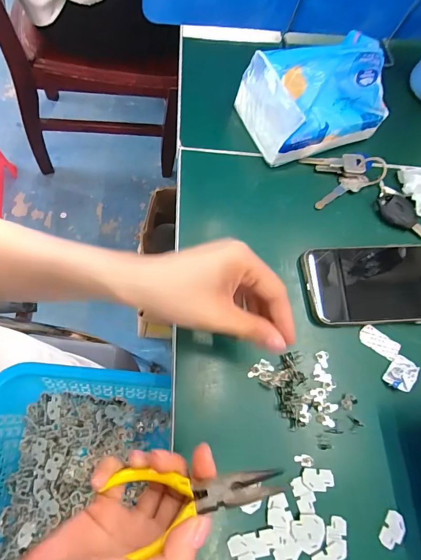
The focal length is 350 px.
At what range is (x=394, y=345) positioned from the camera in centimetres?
36.6

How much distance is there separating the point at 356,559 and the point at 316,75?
41.4cm

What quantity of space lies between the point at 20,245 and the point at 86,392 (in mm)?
196

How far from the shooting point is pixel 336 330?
36.2 centimetres

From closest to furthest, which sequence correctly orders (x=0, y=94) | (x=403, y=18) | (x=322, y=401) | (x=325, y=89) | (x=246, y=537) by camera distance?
1. (x=246, y=537)
2. (x=322, y=401)
3. (x=325, y=89)
4. (x=403, y=18)
5. (x=0, y=94)

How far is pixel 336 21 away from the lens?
487 millimetres

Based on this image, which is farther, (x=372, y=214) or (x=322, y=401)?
(x=372, y=214)

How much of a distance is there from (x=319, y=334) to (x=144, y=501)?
8.29 inches

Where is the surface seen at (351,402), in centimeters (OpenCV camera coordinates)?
(11.9, 10.6, 33.4)

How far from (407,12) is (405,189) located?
0.834 feet

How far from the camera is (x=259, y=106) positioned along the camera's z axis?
1.256 feet

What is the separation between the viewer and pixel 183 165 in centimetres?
41.0

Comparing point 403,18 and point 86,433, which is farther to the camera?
point 403,18

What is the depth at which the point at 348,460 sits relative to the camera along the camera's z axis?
1.052 ft

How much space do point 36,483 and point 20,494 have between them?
17mm

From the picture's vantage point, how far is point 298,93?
34.8 cm

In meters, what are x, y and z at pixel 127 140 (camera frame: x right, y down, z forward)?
(-0.288, -0.475, 1.152)

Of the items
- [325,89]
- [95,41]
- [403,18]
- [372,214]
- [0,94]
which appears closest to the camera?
[325,89]

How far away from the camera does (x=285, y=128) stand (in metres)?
0.37

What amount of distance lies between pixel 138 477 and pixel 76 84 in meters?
0.89

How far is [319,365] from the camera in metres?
0.34

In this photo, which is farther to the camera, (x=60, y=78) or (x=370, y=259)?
(x=60, y=78)

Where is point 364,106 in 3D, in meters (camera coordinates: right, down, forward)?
(0.160, -0.187, 0.400)
